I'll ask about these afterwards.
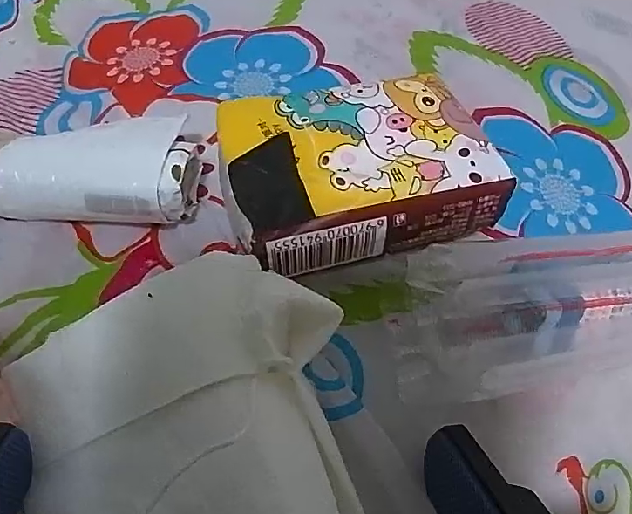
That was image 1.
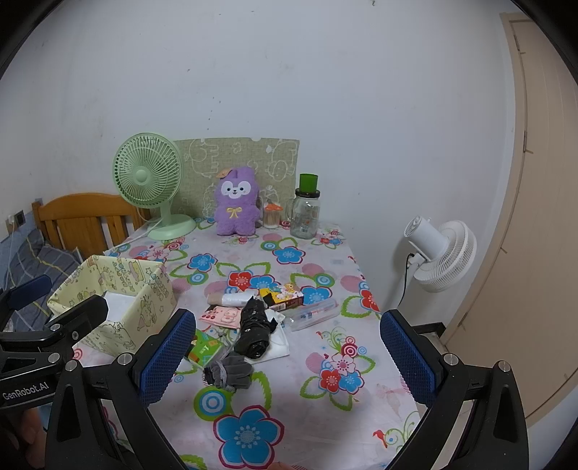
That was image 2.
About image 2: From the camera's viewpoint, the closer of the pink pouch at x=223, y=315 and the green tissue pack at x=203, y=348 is the green tissue pack.
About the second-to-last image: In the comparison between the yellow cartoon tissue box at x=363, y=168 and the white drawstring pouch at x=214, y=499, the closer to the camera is the white drawstring pouch.
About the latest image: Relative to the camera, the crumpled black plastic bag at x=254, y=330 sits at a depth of 277 millimeters.
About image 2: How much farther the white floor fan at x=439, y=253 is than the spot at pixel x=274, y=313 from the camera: 290 millimeters.
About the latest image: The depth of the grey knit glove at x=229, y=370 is 247 millimeters.
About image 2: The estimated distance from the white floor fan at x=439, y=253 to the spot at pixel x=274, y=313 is 625 millimeters.
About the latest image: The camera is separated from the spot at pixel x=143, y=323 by 260 millimeters.
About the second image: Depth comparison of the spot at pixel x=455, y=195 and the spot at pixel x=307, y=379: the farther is the spot at pixel x=455, y=195.
